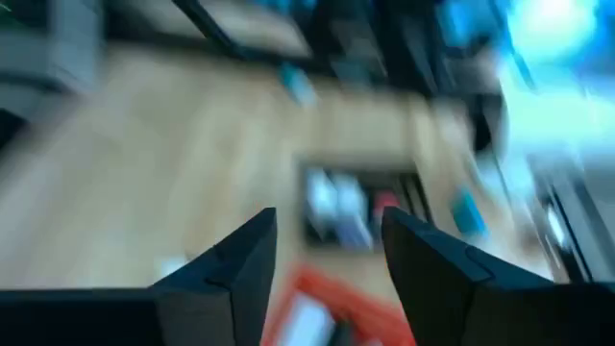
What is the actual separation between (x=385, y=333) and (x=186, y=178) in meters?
0.30

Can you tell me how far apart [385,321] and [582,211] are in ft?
1.17

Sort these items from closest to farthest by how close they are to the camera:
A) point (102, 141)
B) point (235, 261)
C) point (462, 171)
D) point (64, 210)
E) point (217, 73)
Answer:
point (235, 261) → point (64, 210) → point (102, 141) → point (462, 171) → point (217, 73)

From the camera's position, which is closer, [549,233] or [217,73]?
[549,233]

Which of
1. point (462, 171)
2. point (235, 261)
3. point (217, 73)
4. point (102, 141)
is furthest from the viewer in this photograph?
point (217, 73)

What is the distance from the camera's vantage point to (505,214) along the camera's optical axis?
1.443 feet

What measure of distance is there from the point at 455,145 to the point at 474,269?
0.49 meters

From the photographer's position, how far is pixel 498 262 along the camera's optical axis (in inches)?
2.58

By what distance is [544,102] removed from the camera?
1.160 ft

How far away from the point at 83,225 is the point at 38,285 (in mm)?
70

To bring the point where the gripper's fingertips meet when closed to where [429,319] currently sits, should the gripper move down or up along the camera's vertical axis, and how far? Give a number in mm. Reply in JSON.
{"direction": "down", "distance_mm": 17}

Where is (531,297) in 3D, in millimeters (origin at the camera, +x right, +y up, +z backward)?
(32, -18, -44)

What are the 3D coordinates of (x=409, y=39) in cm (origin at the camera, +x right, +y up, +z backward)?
(9.7, 12.1, -29.0)

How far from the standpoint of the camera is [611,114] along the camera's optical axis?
1.138 ft

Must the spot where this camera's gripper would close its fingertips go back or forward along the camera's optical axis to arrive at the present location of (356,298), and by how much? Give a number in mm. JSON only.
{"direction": "forward", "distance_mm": 196}

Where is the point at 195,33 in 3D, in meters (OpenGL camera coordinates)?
(-0.195, 0.243, -0.551)

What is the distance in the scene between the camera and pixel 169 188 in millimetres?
396

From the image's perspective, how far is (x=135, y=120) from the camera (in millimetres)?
450

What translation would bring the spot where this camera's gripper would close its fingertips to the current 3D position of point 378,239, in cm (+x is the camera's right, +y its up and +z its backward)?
(7.5, -6.3, -25.8)

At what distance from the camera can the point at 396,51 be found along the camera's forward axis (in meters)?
0.30

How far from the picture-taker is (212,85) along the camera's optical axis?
51.3 centimetres

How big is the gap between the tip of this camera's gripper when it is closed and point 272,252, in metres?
0.03

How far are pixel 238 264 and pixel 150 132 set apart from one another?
17.09 inches

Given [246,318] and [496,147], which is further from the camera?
[496,147]

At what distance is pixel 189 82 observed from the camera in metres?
0.51

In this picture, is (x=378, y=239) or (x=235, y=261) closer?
(x=235, y=261)

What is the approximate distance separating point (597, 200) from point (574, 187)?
35mm
